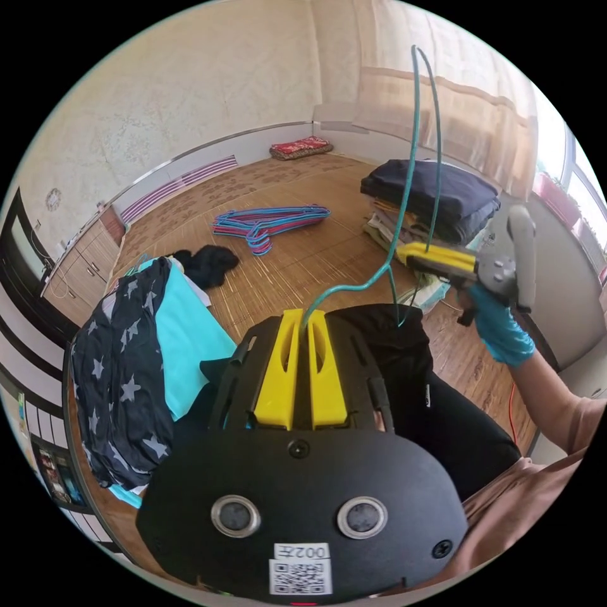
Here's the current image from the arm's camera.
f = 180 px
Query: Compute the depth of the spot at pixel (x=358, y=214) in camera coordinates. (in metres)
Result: About 0.837 metres.
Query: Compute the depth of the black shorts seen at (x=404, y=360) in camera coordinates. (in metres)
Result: About 0.379 metres.
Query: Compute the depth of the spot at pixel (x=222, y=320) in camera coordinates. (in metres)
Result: About 0.536 metres.
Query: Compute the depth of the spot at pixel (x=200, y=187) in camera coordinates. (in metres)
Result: About 1.504 metres.
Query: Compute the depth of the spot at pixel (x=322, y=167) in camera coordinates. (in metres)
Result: About 1.380 metres.
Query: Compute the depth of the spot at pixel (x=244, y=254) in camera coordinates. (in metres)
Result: About 0.711 metres.
